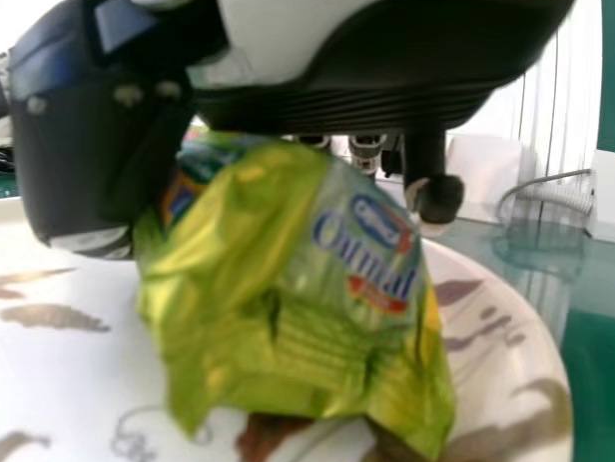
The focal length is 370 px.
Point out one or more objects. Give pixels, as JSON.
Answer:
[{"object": "biscuit packet", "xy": [291, 294]}, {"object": "flowered plate", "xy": [50, 363]}]

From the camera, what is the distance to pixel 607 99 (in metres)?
0.355

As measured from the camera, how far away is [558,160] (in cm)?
40.4

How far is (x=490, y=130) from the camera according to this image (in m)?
0.448

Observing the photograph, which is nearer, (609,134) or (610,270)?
(610,270)

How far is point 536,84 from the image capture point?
1.329 feet

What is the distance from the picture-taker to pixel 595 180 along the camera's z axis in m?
0.341

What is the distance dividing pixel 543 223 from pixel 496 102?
0.169 m

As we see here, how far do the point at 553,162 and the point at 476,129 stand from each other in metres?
0.110

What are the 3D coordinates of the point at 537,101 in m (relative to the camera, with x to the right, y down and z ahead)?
(0.290, -0.166, 0.408)

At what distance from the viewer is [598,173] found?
0.340m

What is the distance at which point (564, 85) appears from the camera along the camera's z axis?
38.5 cm

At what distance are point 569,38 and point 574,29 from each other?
0.59 inches

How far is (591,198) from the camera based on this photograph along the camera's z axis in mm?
340

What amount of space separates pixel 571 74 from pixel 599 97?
46 millimetres

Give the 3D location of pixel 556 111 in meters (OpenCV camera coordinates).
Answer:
(0.311, -0.152, 0.396)
